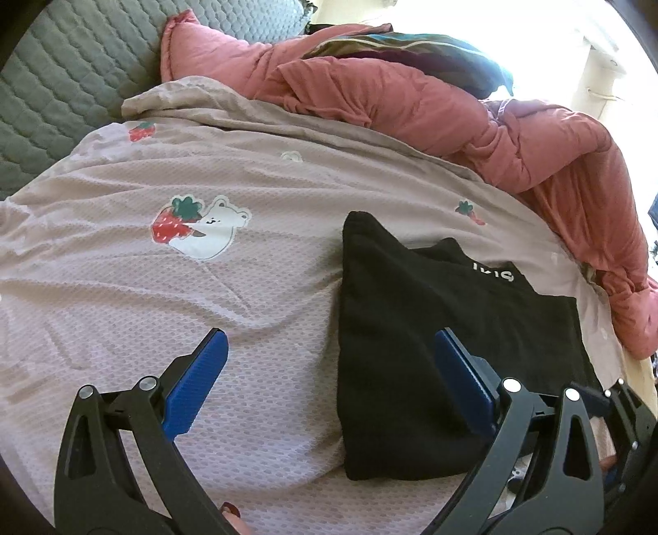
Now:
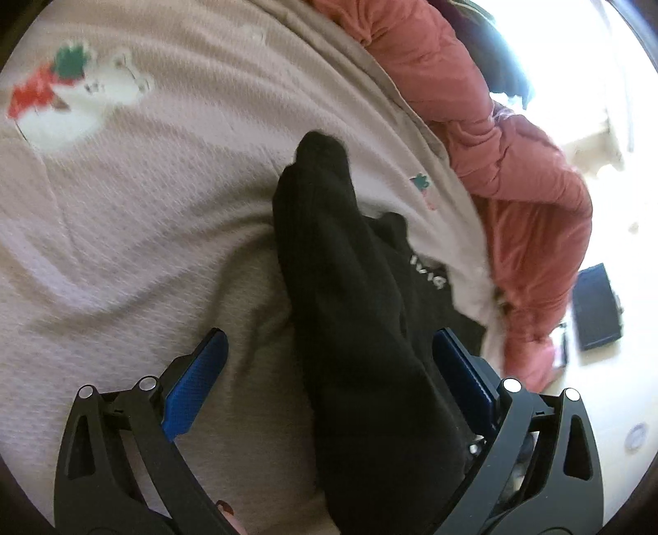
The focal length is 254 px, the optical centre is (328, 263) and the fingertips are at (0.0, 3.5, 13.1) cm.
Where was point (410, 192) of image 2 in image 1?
[455, 219]
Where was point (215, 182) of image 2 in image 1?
[314, 256]
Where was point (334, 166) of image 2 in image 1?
[361, 229]
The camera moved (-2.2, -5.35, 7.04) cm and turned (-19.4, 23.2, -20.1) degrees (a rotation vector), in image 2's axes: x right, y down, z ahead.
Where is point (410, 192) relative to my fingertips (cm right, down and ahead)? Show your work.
Match in image 1: (455, 219)
Lens distortion: too large to triangulate
Depth ≈ 29.9 cm
Right of the camera ≈ 10.3 cm
Down from the camera ≈ -8.9 cm
From the fingertips = (right, down, depth) - fingertips = (10.3, -8.9, 29.9) - (0.0, 3.5, 13.1) = (10.3, -12.4, 16.8) cm
Between the fingers? no
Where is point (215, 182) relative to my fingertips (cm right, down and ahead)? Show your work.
Match in image 1: (314, 256)
Lens distortion: too large to triangulate
Depth ≈ 12.0 cm
Right of the camera ≈ -6.0 cm
Down from the camera ≈ -4.3 cm
From the fingertips = (right, down, depth) - fingertips = (-6.0, -4.3, 12.0) - (0.0, 3.5, 13.1) = (-6.0, -7.8, -1.1) cm
Between the fingers? no
